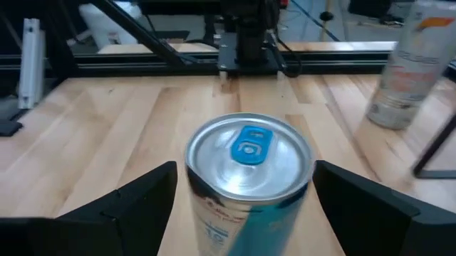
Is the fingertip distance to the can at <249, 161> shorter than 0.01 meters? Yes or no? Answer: No
